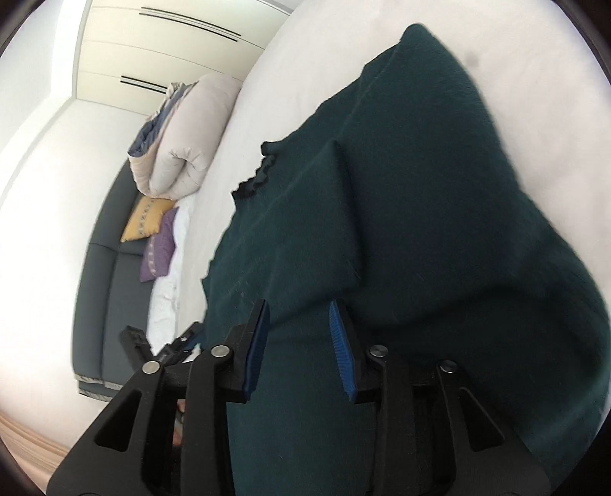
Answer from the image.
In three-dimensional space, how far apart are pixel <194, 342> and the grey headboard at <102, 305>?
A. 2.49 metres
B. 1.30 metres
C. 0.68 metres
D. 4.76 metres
B. 1.30 metres
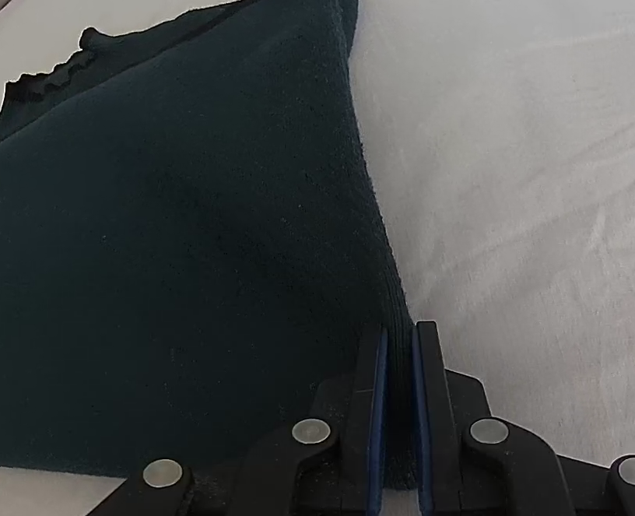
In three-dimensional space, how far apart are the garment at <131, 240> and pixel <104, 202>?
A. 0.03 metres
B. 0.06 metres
A. 0.03 metres
